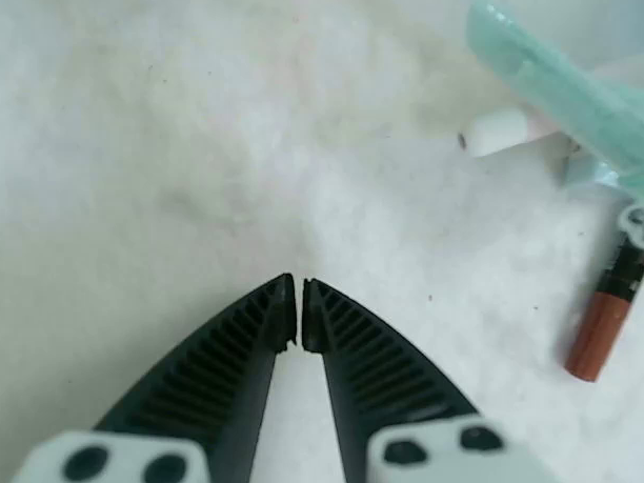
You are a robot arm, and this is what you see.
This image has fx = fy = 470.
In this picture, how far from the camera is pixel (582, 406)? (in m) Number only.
0.16

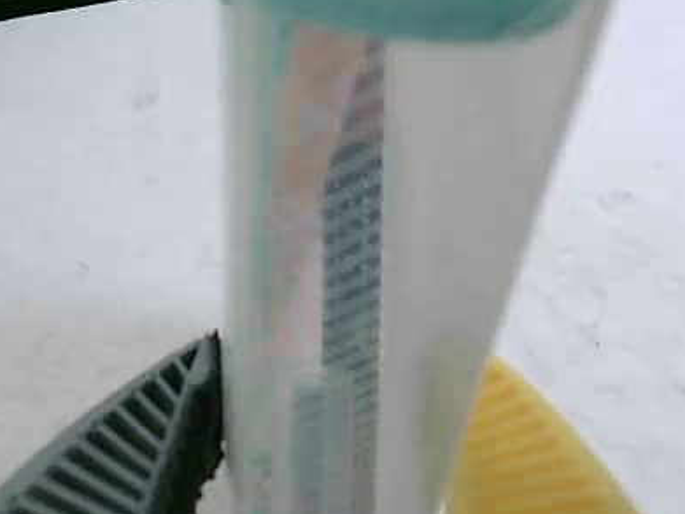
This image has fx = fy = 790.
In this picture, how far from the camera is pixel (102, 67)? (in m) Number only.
0.43

